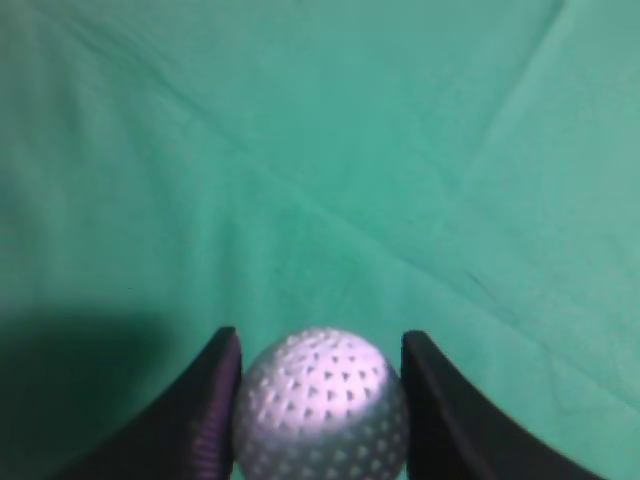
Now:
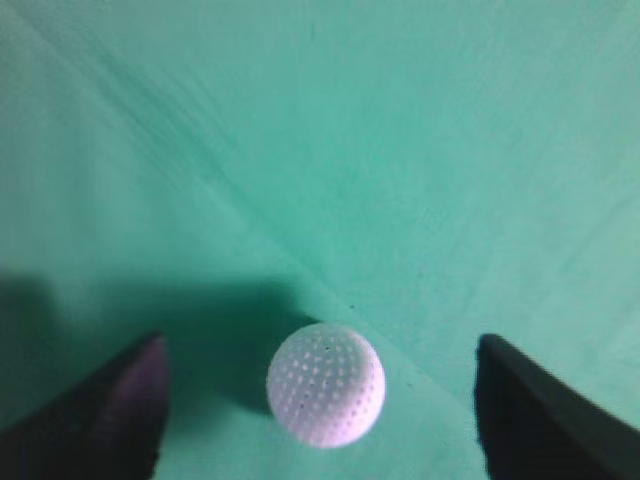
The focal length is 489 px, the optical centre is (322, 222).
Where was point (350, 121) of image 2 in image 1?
[255, 34]
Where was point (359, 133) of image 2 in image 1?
[262, 42]
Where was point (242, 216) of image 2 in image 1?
[183, 116]
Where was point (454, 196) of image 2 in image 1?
[338, 80]
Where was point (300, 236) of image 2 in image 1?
[228, 125]
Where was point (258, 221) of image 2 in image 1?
[196, 118]
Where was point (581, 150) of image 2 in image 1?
[426, 32]
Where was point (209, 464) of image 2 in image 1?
[179, 307]
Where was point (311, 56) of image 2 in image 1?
out of view
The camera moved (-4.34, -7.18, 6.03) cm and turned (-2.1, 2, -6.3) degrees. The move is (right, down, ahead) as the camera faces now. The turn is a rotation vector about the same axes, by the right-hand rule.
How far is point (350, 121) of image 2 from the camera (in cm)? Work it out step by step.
In image 1: (255, 34)
Lens distortion: small
Corrected for the turn = (255, 34) rotated by (2.1, -2, 6.3) degrees = (259, 5)
Disparity in y = 5 - 121 = -116 px
Pixels from centre = 5 - 222 = -217 px
Depth = (focal length * move down - pixels from centre * move ahead) / disparity = (489 * (-7.18) - (-217) * 6.03) / (-116) = (-3511.02 - (-1308.51)) / (-116) = -2202.51 / (-116) = 19.0 cm
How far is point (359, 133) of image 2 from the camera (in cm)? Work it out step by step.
In image 1: (262, 42)
Lens distortion: small
Corrected for the turn = (262, 42) rotated by (2.1, -2, 6.3) degrees = (265, 14)
Disparity in y = 14 - 133 = -119 px
Pixels from centre = 14 - 222 = -208 px
Depth = (focal length * move down - pixels from centre * move ahead) / disparity = (489 * (-7.18) - (-208) * 6.03) / (-119) = (-3511.02 - (-1254.24)) / (-119) = -2256.78 / (-119) = 19.0 cm
